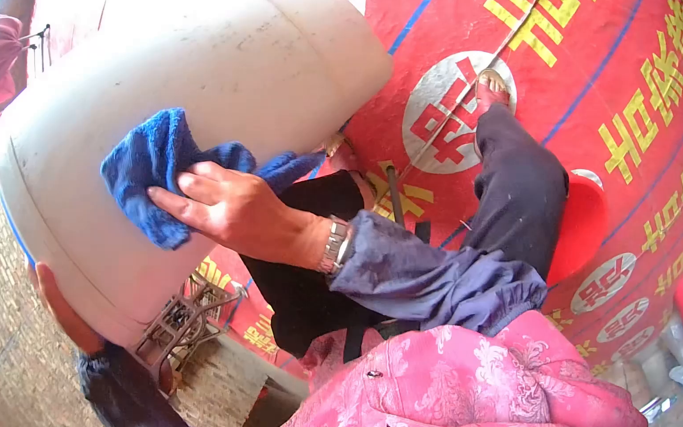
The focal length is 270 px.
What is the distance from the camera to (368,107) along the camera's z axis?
0.735 m

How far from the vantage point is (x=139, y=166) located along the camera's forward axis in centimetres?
19.6

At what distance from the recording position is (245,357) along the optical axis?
200.5 cm

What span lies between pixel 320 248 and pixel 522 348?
201 mm

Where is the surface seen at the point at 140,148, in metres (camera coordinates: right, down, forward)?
(-0.185, -0.059, 0.197)

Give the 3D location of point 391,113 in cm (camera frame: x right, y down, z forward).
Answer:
(14.4, -28.3, 72.9)

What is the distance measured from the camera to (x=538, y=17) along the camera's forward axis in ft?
1.449

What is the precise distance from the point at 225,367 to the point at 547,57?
9.235 ft

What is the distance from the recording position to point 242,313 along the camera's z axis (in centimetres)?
162.8

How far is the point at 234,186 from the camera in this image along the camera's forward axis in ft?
0.721

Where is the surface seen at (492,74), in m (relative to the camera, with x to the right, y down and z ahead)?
(0.404, -0.366, 0.574)

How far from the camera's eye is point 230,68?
285mm

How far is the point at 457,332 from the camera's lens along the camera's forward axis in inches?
8.39

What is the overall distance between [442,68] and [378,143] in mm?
292

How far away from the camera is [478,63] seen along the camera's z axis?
58.3cm

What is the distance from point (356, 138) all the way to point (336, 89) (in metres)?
0.405

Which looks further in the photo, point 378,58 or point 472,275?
point 378,58

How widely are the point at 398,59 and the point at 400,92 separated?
91mm

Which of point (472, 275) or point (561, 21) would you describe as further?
point (561, 21)

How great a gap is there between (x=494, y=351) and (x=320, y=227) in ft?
0.613
